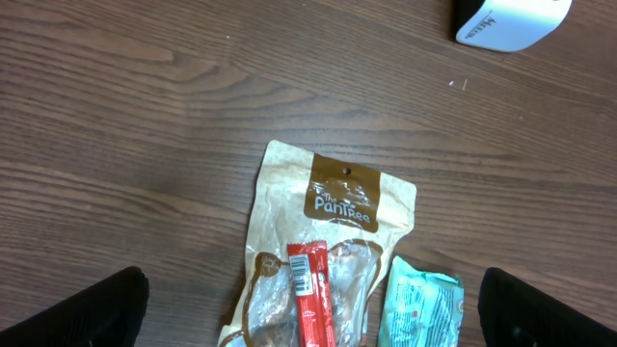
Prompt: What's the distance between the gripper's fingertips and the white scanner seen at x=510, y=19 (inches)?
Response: about 12.9 inches

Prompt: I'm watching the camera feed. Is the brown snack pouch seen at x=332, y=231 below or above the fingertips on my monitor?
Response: above

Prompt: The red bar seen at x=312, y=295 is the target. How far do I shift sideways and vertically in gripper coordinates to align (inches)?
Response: right by 0.1 inches, then down by 5.2 inches

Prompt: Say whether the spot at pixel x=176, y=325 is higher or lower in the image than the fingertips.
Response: lower

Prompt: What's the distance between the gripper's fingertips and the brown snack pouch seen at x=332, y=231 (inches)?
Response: about 6.9 inches

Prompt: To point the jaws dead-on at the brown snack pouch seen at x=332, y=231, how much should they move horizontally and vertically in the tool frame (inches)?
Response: right by 0.7 inches, then down by 3.5 inches

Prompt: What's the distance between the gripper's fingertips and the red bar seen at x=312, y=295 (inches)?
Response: about 7.0 inches

